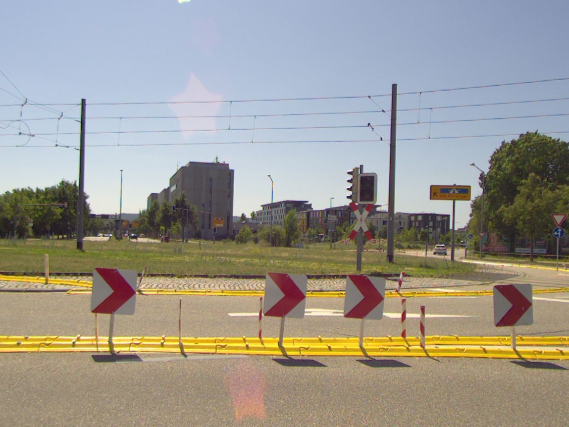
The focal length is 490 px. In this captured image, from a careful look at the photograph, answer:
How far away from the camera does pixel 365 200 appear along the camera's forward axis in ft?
54.7

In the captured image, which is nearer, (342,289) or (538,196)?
(342,289)

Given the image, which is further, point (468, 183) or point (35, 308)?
point (468, 183)

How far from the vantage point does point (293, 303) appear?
5912 mm

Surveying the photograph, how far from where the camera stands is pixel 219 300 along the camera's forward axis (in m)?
8.59

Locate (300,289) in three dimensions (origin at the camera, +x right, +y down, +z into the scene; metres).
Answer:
(0.18, 0.89, 5.93)

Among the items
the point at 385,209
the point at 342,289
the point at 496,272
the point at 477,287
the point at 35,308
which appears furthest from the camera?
the point at 496,272

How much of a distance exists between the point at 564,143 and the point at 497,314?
7034cm

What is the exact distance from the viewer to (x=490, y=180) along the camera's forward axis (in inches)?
2685

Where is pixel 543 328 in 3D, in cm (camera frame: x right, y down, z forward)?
(401, 174, 793)

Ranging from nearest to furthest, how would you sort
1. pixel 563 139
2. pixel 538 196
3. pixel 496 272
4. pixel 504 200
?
pixel 496 272 < pixel 538 196 < pixel 504 200 < pixel 563 139

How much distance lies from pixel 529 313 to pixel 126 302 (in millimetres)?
5044

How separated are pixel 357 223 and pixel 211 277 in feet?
22.2

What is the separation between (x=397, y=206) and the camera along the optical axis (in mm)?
25076

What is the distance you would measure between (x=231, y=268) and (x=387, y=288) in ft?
24.2

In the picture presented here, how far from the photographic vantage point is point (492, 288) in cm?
1289

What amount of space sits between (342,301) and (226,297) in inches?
87.9

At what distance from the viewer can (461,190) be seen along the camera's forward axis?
26.8 m

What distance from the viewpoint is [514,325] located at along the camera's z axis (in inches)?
317

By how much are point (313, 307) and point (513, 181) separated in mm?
70436

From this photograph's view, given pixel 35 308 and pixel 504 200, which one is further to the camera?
pixel 504 200

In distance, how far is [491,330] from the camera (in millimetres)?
7013

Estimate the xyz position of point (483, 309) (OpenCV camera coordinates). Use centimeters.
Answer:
(365, 173, 937)
